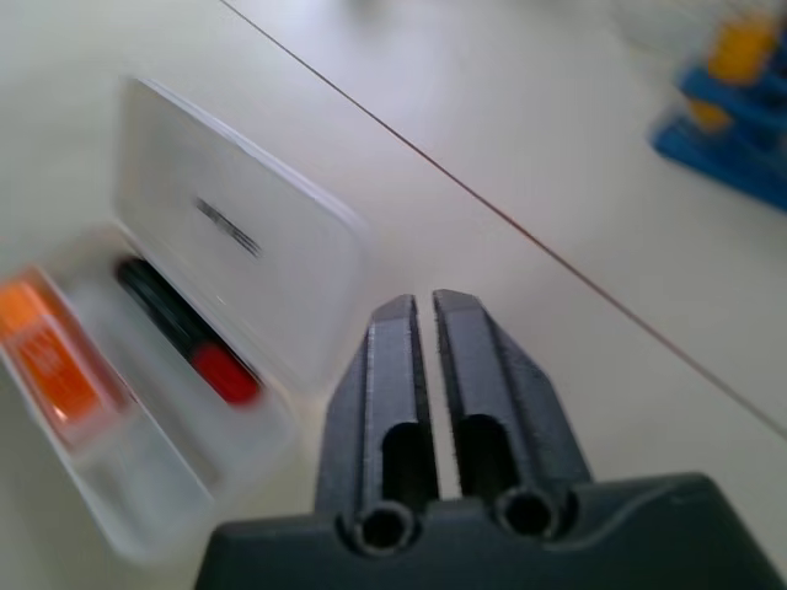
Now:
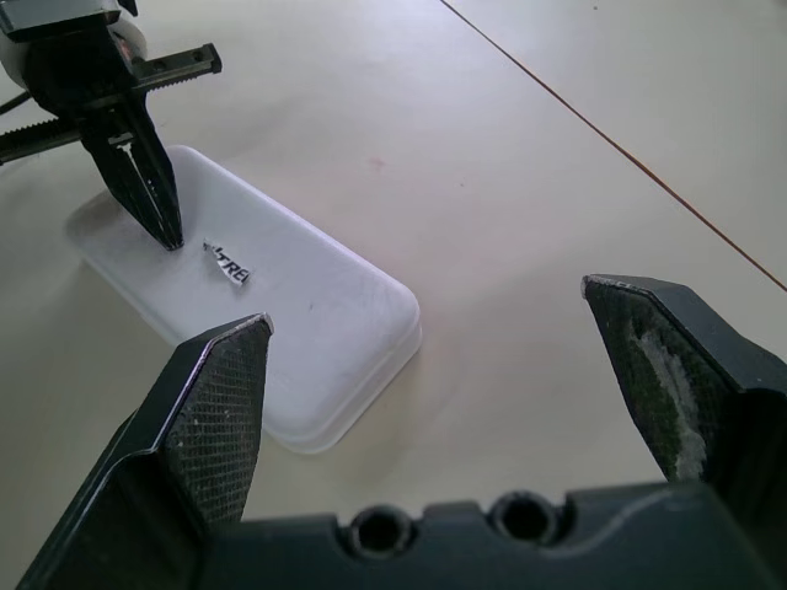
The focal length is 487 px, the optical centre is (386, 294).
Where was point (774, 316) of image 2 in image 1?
[672, 395]
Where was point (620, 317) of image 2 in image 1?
on the gripper
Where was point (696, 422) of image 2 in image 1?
on the gripper
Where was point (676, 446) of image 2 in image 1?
on the gripper
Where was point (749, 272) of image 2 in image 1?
[646, 348]
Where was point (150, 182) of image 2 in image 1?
moved
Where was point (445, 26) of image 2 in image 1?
[341, 114]
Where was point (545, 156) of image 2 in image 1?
[439, 243]
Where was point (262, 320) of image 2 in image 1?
on the gripper
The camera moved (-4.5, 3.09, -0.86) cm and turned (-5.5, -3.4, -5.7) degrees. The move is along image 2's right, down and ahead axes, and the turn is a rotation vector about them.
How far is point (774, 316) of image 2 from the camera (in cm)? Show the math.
In image 1: (672, 395)
Lens distortion: small
With the camera's turn undone = (672, 395) rotated by (5.5, 3.4, 5.7) degrees = (697, 380)
Disparity in x = 697 - 774 = -77 px
Pixels from centre = 697 - 386 = 311 px
Depth = (focal length * move right - pixels from centre * move ahead) / disparity = (487 * (-4.5) - 311 * (-0.86)) / (-77) = (-2191.5 - (-267.46)) / (-77) = -1924.04 / (-77) = 25.0 cm
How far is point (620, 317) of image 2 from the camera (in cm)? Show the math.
In image 1: it moves with the camera, so can't triangulate
Estimated depth: about 8.8 cm
